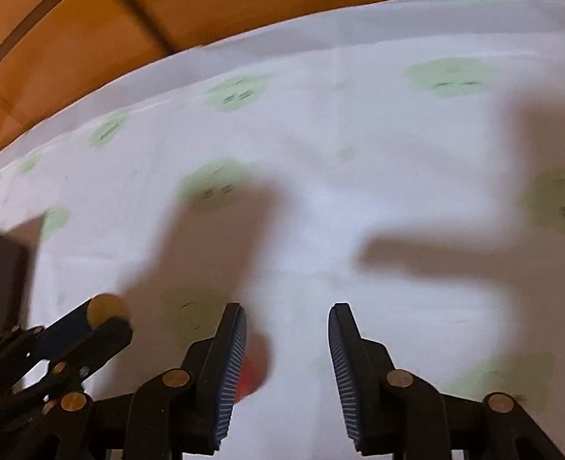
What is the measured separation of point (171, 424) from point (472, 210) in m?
0.177

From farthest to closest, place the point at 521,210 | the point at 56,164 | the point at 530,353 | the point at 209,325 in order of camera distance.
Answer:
the point at 56,164
the point at 209,325
the point at 521,210
the point at 530,353

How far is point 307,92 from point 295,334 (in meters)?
0.178

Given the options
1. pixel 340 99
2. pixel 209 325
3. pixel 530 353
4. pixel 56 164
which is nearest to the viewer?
pixel 530 353

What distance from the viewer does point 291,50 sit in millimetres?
279

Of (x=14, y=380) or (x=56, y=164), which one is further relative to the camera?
(x=56, y=164)

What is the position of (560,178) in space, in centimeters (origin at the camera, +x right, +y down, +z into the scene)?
(16.6, -3.0, 15.4)

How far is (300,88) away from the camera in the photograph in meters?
0.255

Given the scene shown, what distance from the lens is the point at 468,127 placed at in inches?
7.48

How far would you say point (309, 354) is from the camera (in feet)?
0.572

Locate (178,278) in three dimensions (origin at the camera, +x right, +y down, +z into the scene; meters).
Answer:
(-0.071, 0.033, 0.226)

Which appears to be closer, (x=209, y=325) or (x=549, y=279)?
(x=549, y=279)

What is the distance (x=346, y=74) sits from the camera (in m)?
0.244

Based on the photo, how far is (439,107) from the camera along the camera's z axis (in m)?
0.203

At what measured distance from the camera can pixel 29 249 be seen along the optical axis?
0.317 m

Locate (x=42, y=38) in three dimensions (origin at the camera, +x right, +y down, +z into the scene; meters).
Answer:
(-0.335, -0.262, 0.334)

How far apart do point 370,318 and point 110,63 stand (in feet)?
1.468

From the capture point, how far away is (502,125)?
0.596 ft

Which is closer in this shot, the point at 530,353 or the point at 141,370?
the point at 530,353

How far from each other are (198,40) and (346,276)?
1.085 feet

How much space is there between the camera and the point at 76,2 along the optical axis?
29.0 centimetres

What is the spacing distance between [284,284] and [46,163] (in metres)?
0.395

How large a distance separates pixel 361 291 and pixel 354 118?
0.118 metres
